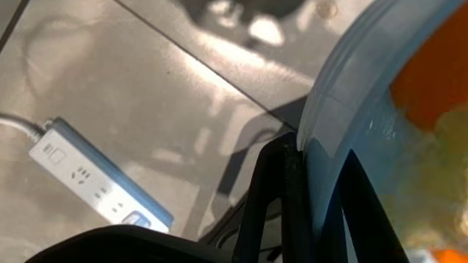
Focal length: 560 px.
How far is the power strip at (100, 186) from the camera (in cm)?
76.7
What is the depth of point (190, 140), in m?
0.743
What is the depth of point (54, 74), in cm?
70.8
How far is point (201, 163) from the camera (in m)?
0.759
